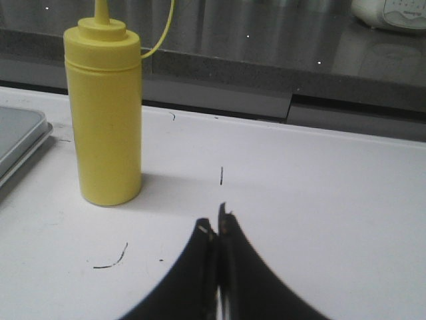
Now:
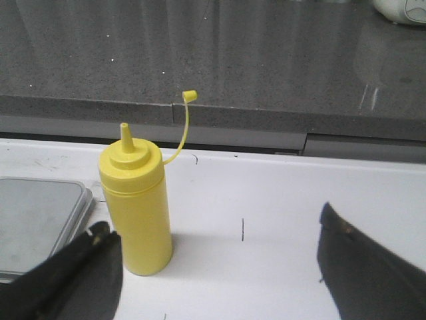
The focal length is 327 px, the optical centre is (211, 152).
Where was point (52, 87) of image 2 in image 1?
[22, 24]
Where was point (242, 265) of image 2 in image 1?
[220, 204]
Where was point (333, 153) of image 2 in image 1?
[316, 122]
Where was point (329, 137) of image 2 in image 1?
[314, 103]
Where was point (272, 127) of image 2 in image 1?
[257, 85]
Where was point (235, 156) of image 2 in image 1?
[216, 118]
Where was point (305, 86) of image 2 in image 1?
[291, 53]
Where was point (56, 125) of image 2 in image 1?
[21, 67]
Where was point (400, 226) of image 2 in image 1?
[388, 184]
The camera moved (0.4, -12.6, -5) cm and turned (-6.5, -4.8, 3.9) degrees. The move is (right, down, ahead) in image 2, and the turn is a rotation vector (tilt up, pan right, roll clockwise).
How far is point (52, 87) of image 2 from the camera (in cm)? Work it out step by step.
In image 1: (22, 24)
Lens distortion: small
Corrected for the turn = (22, 24) rotated by (6.5, 4.8, -3.9) degrees = (39, -1)
Parallax in y = -1 − 87 = -88 px
Pixels from centre = -1 − 152 = -153 px
Depth = (focal length × move down − pixels from centre × move ahead) ÷ parallax = (327 × (-12.6) − (-153) × (-5)) ÷ (-88) = (-4120.2 − 765) ÷ (-88) = -4885.2 ÷ (-88) = 55.5 cm
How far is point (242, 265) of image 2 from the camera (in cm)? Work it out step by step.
In image 1: (220, 204)
Lens distortion: small
Corrected for the turn = (220, 204) rotated by (6.5, 4.8, -3.9) degrees = (250, 165)
Parallax in y = 165 − 265 = -100 px
Pixels from centre = 165 − 152 = 13 px
Depth = (focal length × move down − pixels from centre × move ahead) ÷ parallax = (327 × (-12.6) − 13 × (-5)) ÷ (-100) = (-4120.2 − (-65)) ÷ (-100) = -4055.2 ÷ (-100) = 40.6 cm
